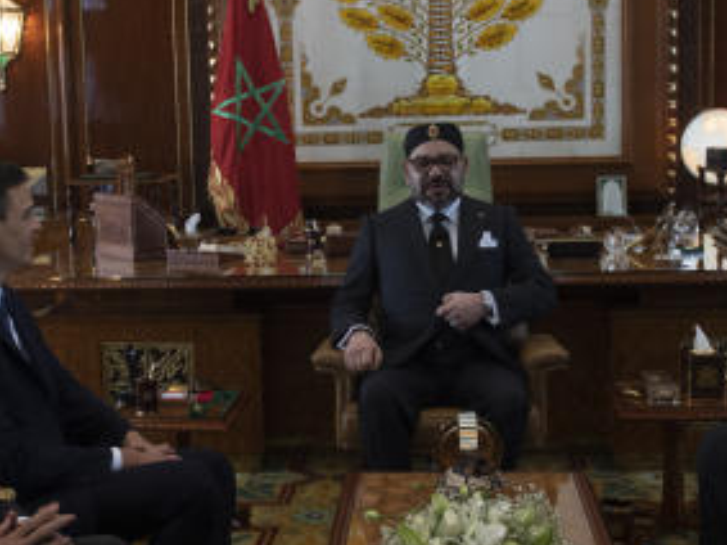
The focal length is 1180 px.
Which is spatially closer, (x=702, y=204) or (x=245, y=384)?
(x=245, y=384)

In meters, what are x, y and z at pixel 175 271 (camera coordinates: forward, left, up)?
(4.62, 0.73, 0.01)

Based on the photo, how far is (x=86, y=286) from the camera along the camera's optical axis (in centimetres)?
444

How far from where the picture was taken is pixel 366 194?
267 inches

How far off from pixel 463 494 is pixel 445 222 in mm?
1828

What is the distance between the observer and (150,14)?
7.00 m

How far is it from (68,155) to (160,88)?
694 mm

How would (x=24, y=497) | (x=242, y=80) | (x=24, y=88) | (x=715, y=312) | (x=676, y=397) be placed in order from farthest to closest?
(x=24, y=88) → (x=242, y=80) → (x=715, y=312) → (x=676, y=397) → (x=24, y=497)

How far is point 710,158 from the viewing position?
194 inches

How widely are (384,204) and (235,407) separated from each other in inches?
85.6

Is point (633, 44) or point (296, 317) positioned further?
point (633, 44)

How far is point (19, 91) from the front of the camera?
7.11 metres

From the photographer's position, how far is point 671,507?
4.06 metres

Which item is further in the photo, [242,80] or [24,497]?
[242,80]

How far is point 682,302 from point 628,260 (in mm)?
265

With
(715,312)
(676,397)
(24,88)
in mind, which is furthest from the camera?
(24,88)

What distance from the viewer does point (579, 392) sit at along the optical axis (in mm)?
5034

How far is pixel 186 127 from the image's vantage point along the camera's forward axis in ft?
23.2

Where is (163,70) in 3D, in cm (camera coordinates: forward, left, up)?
(705, 120, 121)

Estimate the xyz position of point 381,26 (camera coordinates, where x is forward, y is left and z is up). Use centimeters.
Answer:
(669, -10, 139)

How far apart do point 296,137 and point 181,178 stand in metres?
0.80

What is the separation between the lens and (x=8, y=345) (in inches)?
115

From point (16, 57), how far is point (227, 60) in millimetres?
1813
